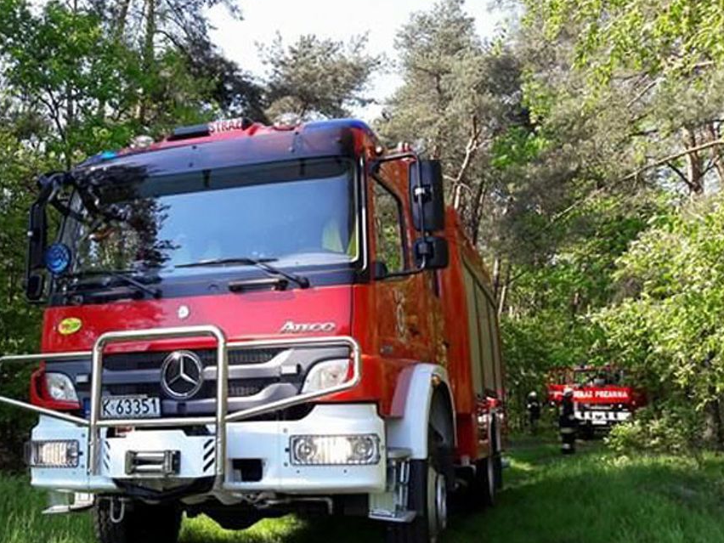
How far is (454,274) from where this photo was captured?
23.2ft

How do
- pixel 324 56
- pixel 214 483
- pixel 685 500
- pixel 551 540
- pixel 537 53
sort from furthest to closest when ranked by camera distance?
1. pixel 324 56
2. pixel 537 53
3. pixel 685 500
4. pixel 551 540
5. pixel 214 483

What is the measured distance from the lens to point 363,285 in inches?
170

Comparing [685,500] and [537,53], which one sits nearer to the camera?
[685,500]

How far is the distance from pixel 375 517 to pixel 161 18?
51.3 feet

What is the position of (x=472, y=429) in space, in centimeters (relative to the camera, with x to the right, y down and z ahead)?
(98, 140, 684)

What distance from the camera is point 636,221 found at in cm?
1662

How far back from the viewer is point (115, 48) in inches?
503

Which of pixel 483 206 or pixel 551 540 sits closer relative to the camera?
pixel 551 540

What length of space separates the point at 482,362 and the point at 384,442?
4378 mm

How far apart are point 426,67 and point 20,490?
2130cm

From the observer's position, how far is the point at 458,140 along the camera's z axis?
82.7ft

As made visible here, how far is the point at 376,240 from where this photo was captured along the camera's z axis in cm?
456

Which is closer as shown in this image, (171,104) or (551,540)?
(551,540)

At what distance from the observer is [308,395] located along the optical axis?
3.91 meters

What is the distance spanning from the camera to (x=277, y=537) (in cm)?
617

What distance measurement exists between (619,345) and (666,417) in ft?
8.19

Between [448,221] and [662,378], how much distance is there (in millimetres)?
8997

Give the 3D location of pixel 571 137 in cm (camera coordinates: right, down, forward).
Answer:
(467, -300, 1756)

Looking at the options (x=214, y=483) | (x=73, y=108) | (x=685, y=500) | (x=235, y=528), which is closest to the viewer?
(x=214, y=483)

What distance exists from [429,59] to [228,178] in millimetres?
22156

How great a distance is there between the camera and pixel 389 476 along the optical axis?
4297 millimetres

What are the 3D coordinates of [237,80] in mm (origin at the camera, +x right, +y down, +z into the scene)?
(-3179, -4873, 19555)
